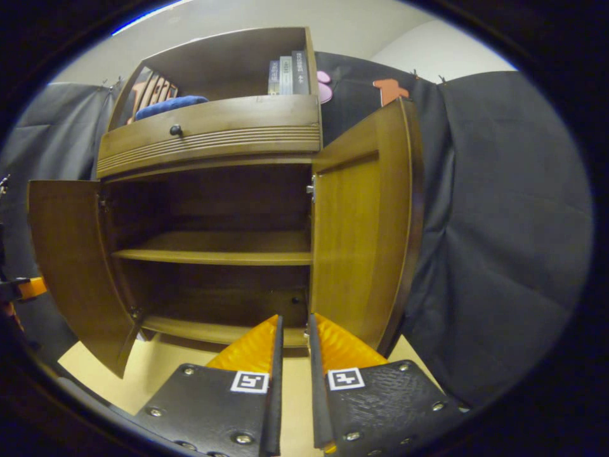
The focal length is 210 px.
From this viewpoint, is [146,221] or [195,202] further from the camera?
[195,202]

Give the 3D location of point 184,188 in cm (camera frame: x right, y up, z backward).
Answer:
(-41.8, 16.1, -61.0)

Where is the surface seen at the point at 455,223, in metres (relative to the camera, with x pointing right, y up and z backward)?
(0.715, 0.031, -0.766)

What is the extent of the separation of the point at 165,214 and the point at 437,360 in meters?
1.53

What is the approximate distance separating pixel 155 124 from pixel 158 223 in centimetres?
39.0

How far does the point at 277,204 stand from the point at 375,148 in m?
0.55

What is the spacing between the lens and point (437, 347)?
2.462ft

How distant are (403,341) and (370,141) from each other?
0.64 meters

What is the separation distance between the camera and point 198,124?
301 millimetres

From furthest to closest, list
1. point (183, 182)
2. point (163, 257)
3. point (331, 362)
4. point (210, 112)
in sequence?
point (183, 182) → point (163, 257) → point (210, 112) → point (331, 362)

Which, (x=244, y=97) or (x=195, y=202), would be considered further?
(x=195, y=202)

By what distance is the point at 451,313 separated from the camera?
723 millimetres

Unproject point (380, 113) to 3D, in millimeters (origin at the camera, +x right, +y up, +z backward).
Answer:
(50, 84, -105)

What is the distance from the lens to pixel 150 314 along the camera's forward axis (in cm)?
40.9

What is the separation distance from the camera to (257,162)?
0.33 metres

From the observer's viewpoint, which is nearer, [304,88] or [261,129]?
[261,129]

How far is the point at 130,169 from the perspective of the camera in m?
0.29

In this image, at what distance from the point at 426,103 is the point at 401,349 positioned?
1234 millimetres

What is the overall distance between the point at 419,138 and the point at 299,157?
10.74 inches

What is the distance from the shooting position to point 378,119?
11.0cm

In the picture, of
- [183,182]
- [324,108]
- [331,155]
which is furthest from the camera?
[324,108]

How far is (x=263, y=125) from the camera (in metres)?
0.31

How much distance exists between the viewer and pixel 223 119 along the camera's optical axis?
1.005ft
